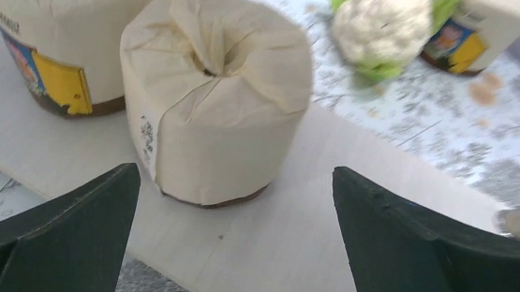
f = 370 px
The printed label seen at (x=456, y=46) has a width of 0.057 m.
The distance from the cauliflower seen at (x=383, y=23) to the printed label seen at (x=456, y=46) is 0.117 m.
